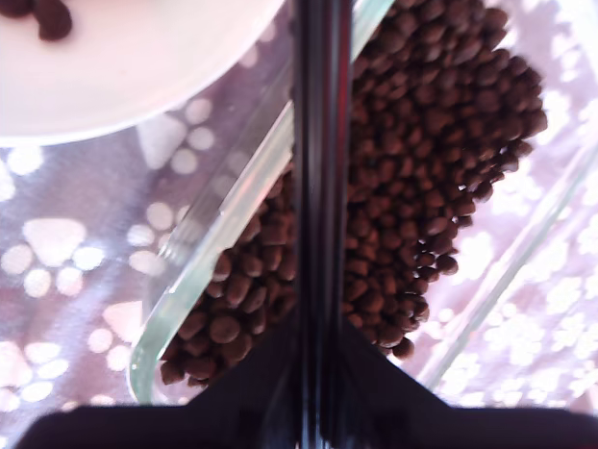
In camera coordinates, the point at [131, 230] has a depth of 16.8 centimetres.
From the lens, the point at [290, 288] is about 15.2 centimetres away.
Relative to the camera, the point at [0, 402] sits at a depth of 16.9 centimetres.
